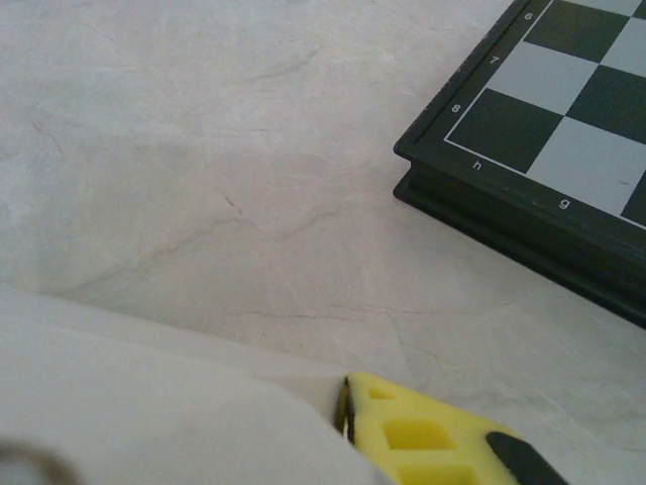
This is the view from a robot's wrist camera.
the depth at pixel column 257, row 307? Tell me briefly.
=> Estimated at 21.2 cm.
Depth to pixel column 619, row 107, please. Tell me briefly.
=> Roughly 18.4 cm.
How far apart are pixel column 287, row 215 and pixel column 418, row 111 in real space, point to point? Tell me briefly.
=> Around 10.9 cm, point to point.
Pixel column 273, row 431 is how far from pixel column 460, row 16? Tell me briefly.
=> It's about 31.8 cm.
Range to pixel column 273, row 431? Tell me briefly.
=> Depth: 6.7 cm.
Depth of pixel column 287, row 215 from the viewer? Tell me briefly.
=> Pixel column 287, row 215 sits about 23.5 cm away.
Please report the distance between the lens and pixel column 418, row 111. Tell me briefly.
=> Its depth is about 25.5 cm.
